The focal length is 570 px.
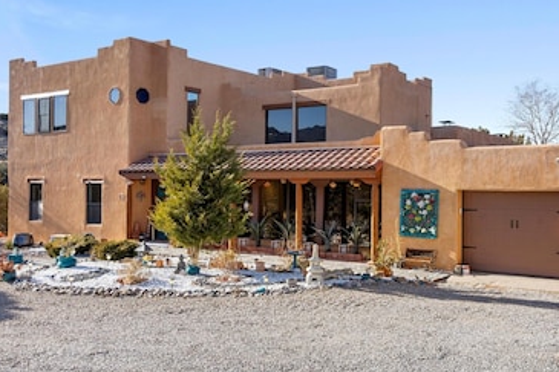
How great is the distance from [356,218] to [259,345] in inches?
407

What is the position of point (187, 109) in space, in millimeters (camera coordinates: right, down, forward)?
(-3594, -3077, 23779)

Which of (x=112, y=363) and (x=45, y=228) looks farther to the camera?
(x=45, y=228)

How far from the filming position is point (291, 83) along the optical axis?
2603cm

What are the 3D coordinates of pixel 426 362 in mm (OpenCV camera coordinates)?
(1981, 2375, 7452)

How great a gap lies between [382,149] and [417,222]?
2.48m

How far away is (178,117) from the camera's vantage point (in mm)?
23392

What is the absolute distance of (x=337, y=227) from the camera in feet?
62.0

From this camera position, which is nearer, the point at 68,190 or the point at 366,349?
the point at 366,349

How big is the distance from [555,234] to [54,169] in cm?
2040

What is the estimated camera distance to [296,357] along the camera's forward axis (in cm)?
791

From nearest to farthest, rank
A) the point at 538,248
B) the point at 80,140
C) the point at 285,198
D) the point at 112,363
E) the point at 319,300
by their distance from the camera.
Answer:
the point at 112,363, the point at 319,300, the point at 538,248, the point at 285,198, the point at 80,140

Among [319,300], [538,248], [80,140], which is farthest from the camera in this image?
[80,140]

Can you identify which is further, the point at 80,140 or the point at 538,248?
the point at 80,140

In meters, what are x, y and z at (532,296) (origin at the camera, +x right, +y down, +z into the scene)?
(5.66, 2.48, 12.11)

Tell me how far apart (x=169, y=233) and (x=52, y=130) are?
13.4 m

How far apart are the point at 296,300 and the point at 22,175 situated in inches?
750

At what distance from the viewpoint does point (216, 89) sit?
979 inches

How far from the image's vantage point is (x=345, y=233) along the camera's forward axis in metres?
18.6

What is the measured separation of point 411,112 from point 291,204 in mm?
6498

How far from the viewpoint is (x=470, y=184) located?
14891 mm

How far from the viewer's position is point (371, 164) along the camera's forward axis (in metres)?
16.3

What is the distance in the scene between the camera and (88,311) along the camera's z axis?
1162cm
